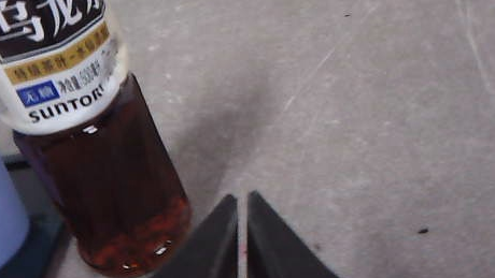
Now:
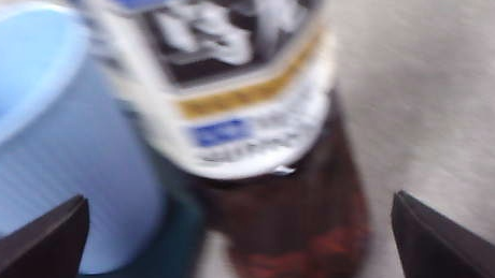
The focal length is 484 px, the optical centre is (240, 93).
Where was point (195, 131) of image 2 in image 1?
[20, 92]
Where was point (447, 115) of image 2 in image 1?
[251, 137]
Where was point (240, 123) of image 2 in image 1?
[49, 86]
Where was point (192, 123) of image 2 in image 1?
[17, 86]
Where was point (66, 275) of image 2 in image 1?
on the gripper
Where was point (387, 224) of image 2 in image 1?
[201, 212]
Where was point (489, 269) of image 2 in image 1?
on the gripper
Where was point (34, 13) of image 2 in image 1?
out of view
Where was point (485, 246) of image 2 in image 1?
on the gripper
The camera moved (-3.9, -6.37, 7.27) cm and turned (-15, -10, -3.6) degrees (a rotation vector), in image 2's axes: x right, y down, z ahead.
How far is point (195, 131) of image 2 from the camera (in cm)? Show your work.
Same point in image 1: (20, 92)
Lens distortion: small
Corrected for the turn = (20, 92) rotated by (15, 10, 3.6) degrees = (114, -45)
Shift in y = -45 - 131 = -176 px
Pixels from centre = -45 - 93 = -138 px
Depth = (focal length · move down - pixels from centre · move ahead) / shift = (484 · (-6.37) - (-138) · 7.27) / (-176) = (-3083.08 - (-1003.26)) / (-176) = -2079.82 / (-176) = 11.8 cm
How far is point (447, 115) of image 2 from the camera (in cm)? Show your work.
Same point in image 1: (251, 137)
Lens distortion: small
Corrected for the turn = (251, 137) rotated by (15, 10, 3.6) degrees = (339, 12)
Shift in x = 339 - 447 = -108 px
Pixels from centre = 339 - 240 = 99 px
Depth = (focal length · move right - pixels from centre · move ahead) / shift = (484 · (-3.9) - 99 · 7.27) / (-108) = (-1887.6 - 719.73) / (-108) = -2607.33 / (-108) = 24.1 cm
